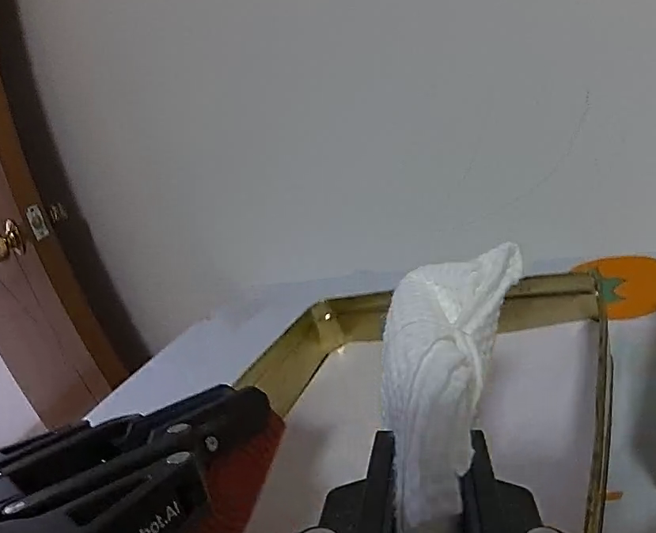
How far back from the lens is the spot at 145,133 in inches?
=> 22.6 inches
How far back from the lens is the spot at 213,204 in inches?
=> 22.0 inches
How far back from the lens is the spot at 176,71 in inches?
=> 19.6 inches
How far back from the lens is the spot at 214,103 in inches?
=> 19.1 inches
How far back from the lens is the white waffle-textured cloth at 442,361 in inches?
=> 4.1 inches
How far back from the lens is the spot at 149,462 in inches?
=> 5.6 inches
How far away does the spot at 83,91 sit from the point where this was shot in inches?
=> 24.4 inches
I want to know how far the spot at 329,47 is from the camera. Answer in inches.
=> 15.0 inches
